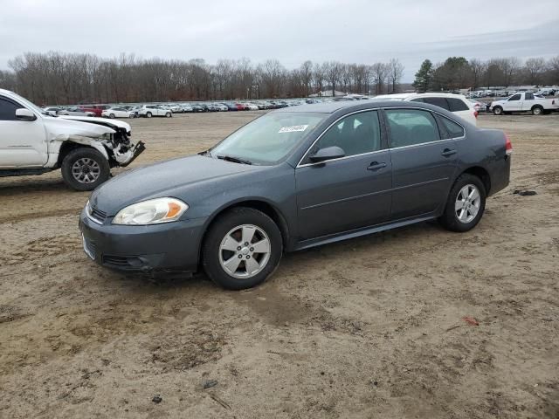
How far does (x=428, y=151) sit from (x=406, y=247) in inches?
41.1

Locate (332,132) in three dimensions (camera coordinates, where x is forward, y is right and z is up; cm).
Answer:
(479, 50, 73)

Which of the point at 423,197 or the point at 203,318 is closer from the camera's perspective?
the point at 203,318

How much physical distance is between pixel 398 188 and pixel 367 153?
1.62ft

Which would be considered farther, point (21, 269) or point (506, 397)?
point (21, 269)

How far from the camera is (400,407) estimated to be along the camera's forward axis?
272 centimetres

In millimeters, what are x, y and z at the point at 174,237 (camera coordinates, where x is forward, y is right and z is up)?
(3941, -824, -222)

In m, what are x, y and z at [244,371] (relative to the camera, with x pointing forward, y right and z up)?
(3.08, -0.21, -0.99)

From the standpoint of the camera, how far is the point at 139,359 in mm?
3223

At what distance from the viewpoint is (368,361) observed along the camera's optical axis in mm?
3143

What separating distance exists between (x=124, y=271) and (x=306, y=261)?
5.91 feet

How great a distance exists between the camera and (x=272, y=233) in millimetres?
4293

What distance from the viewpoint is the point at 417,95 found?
11867 millimetres

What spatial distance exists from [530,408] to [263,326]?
1752mm

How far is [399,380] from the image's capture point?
2.96 m

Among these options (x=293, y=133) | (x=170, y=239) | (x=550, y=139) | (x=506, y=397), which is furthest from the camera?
(x=550, y=139)

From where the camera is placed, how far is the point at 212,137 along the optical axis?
71.3 feet

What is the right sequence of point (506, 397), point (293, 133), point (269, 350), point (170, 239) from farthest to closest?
point (293, 133), point (170, 239), point (269, 350), point (506, 397)

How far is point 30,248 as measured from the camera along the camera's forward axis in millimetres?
5578

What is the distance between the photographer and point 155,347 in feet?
11.0

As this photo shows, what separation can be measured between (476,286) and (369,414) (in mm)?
2049

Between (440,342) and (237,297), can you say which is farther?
(237,297)

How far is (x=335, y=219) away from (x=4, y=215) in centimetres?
511
